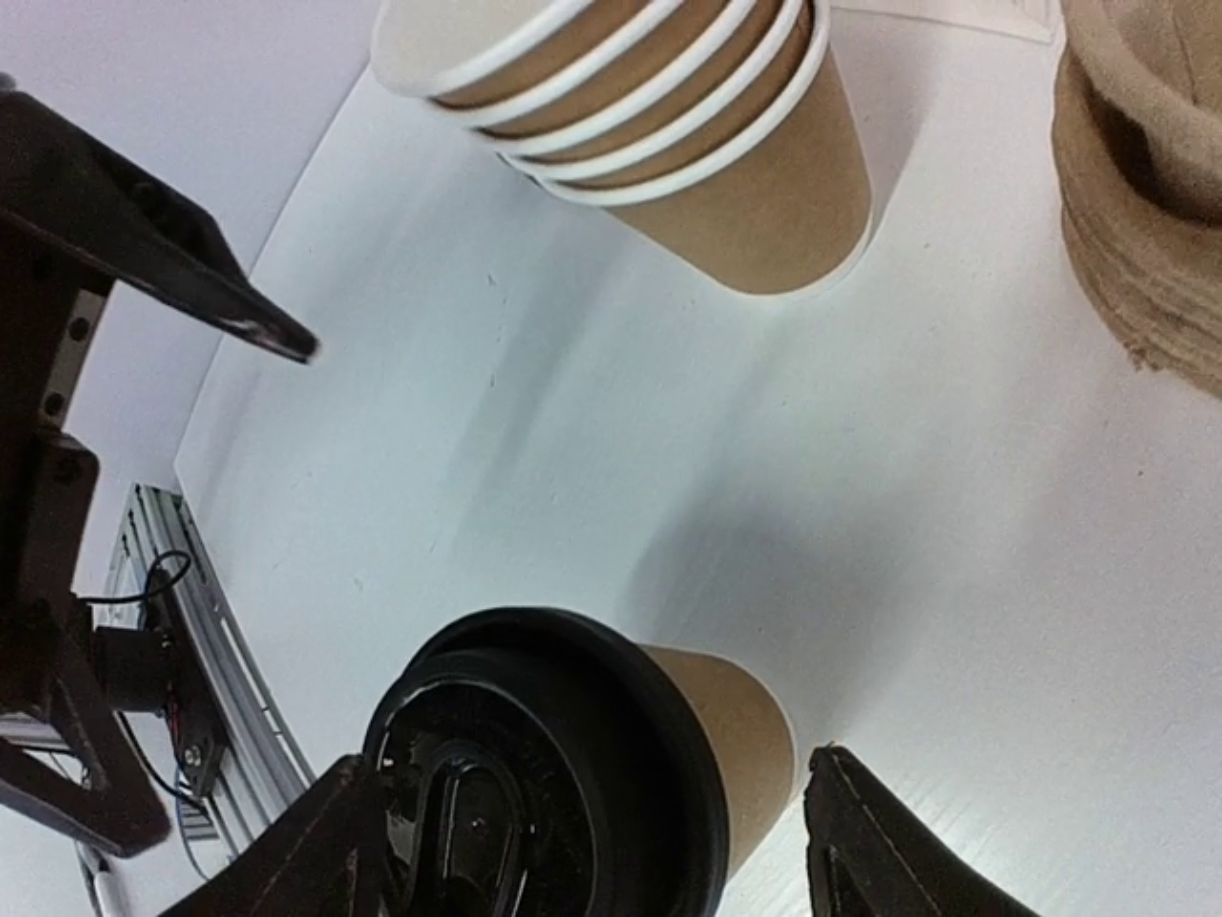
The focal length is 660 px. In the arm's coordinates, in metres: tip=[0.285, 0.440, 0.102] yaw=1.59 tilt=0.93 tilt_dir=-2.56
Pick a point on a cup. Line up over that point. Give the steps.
Cup: pixel (583, 755)
Spot straight below the gripper: (614, 788)
Error right in the picture ≈ -0.005 m
Error up in the picture ≈ 0.005 m
Picture right, in the arm's axes = (cos(yaw), sin(yaw)) = (cos(1.59), sin(1.59)) = (-0.019, 1.000)
Picture up, in the arm's axes = (-sin(yaw), cos(yaw)) = (-1.000, -0.019)
Move = error right * picture right + error up * picture up = -0.005 * (-0.019, 1.000) + 0.005 * (-1.000, -0.019) = (-0.005, -0.005) m
New position = tip + move = (0.285, 0.440) + (-0.005, -0.005) = (0.280, 0.435) m
Distance to move = sqrt((-0.005)^2 + (-0.005)^2) = 0.007 m
Lined up before moving (within 0.02 m)? 0.007 < 0.02, so yes
